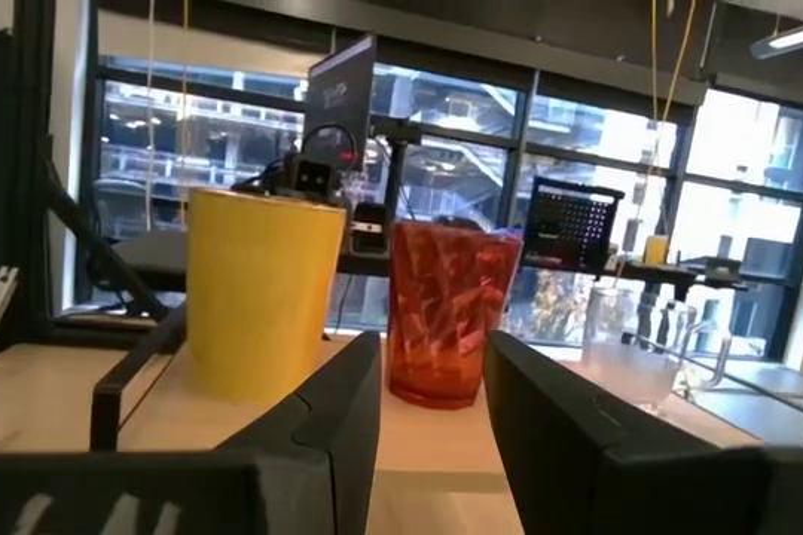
[request] what sideways move puts the gripper in line with the red translucent cup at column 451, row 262?
[reply] right 2.6 cm
[request] What is the projected distance from the fingertips to the red translucent cup along the approach direction?
[reply] 18.8 cm
